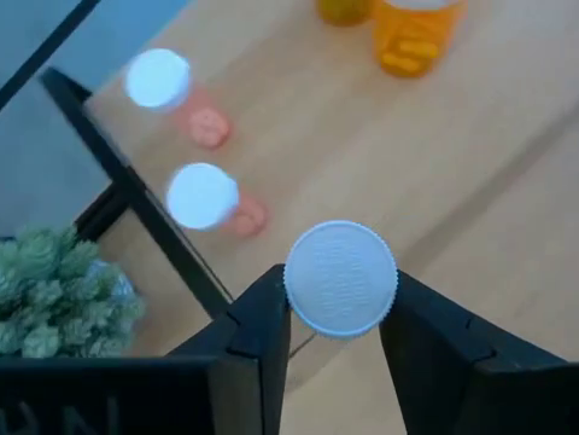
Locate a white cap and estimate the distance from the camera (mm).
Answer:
(339, 278), 89 mm

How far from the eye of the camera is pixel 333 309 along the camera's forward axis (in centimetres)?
8.7

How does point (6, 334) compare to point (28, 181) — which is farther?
point (28, 181)

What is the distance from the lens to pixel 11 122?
140.0 cm

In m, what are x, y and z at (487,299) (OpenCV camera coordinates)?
(0.163, 0.067, 0.314)

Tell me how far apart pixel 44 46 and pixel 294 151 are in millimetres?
1646

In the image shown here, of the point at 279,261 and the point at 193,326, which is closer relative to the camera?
the point at 279,261

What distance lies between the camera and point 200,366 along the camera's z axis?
0.037 m

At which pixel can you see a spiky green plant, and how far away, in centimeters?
[29,296], 26.7 centimeters

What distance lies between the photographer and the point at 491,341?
64mm

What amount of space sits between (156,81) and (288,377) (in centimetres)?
26.6

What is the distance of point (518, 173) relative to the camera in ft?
1.061

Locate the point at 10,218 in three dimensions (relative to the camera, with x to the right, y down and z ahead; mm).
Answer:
(-952, 2, 1338)

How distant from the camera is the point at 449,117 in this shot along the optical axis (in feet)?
0.656

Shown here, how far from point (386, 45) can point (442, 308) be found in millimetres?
163

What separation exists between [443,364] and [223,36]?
22.3cm

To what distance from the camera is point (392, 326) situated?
0.293 feet

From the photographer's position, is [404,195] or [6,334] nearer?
[404,195]

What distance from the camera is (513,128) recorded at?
0.192m
